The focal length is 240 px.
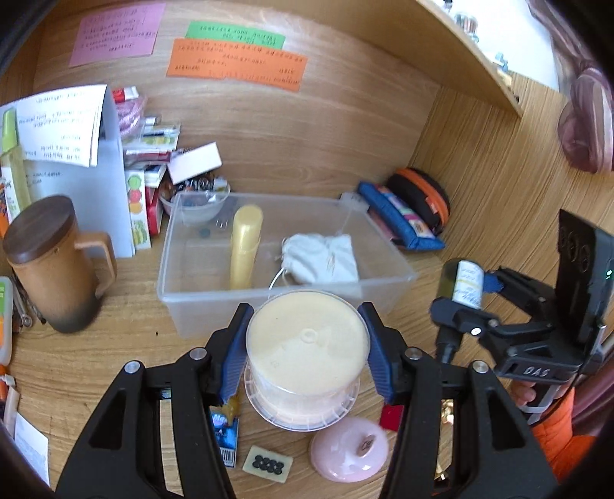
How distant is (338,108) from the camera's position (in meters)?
0.37

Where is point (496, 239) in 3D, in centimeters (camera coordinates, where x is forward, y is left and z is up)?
(33.4, -35.3, 1.7)

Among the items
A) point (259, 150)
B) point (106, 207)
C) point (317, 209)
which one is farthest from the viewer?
point (259, 150)

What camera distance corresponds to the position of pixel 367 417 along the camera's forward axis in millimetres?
180

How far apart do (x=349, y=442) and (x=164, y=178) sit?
1.188ft

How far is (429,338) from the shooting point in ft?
0.91

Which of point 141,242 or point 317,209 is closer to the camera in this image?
point 141,242

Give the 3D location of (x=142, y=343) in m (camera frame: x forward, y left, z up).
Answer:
(0.173, 0.158, -0.092)

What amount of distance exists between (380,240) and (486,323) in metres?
0.19

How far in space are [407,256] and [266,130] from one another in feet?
1.12

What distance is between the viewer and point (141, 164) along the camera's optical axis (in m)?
0.21

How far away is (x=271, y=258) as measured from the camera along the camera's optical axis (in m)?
0.32

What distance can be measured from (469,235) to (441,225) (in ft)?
0.21

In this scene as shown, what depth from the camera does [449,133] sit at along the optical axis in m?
0.40

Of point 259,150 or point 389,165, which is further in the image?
point 389,165

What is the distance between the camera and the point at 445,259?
0.45 meters

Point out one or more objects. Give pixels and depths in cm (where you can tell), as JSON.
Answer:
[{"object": "wooden back panel", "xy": [307, 146], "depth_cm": 39.7}, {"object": "cream-filled clear tub", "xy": [307, 352]}, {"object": "desk", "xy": [114, 345], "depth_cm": 15.6}]

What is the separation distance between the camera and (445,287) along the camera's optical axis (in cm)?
16.1
